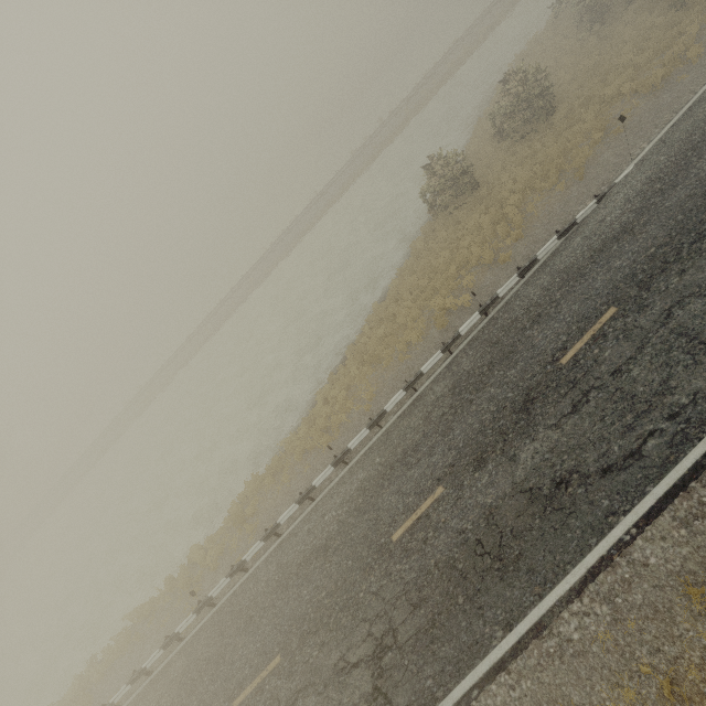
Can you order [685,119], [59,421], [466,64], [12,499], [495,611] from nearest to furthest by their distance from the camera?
[495,611] → [685,119] → [466,64] → [12,499] → [59,421]

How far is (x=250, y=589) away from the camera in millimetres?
13586

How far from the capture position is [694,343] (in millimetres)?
8664

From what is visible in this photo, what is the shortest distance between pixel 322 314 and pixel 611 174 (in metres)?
16.9

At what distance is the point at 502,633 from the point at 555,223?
46.4ft

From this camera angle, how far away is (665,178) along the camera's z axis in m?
11.9

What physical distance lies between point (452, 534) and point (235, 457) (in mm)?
15417

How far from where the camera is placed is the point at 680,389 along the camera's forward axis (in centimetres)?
834

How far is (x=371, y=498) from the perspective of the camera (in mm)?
12289

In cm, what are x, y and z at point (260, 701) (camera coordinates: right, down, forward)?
(-278, 1052, 1067)

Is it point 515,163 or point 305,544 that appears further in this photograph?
point 515,163

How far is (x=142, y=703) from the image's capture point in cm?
1390

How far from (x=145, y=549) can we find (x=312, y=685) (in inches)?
694

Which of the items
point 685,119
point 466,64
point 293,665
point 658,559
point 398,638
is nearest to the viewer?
point 658,559

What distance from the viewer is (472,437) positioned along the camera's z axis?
435 inches

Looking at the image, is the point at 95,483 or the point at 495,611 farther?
the point at 95,483

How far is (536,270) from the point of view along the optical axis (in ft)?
43.9

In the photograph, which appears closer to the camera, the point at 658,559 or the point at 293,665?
the point at 658,559
